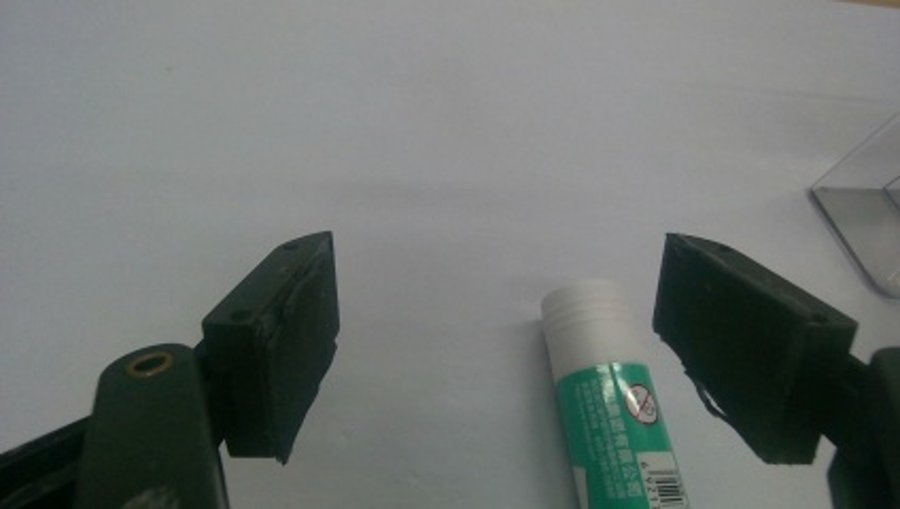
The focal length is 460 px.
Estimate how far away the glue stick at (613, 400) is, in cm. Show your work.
Actual size ≈ 2.4 cm
Endpoints: (563, 415), (652, 389)
Apparent size = sqrt((652 - 563)^2 + (415 - 389)^2) = 93 px
Depth = focal length * actual size / apparent size = 460 * 2.4 / 93 = 11.9 cm
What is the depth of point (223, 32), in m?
0.212
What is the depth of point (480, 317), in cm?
15.1
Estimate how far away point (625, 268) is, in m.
0.171
